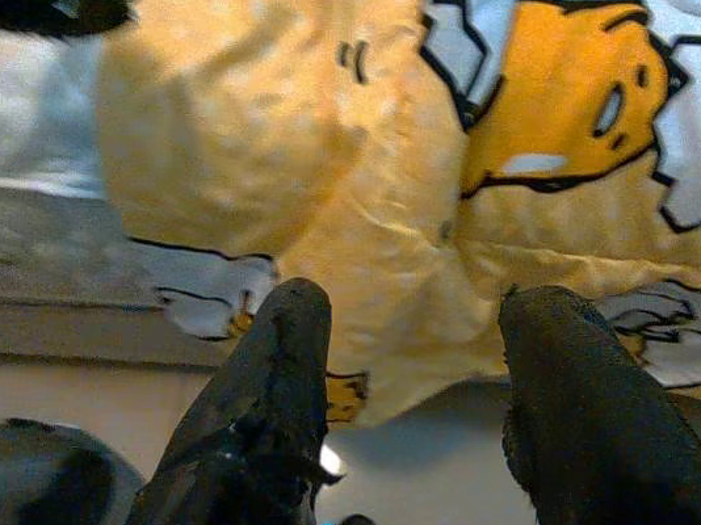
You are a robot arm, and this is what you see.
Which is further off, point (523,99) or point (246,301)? point (246,301)
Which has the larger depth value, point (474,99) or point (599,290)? point (599,290)
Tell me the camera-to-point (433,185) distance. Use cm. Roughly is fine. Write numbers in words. thirty-one centimetres
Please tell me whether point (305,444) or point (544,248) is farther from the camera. point (544,248)
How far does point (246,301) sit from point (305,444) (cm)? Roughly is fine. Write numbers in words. forty centimetres
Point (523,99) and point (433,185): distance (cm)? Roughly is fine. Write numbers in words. seven centimetres
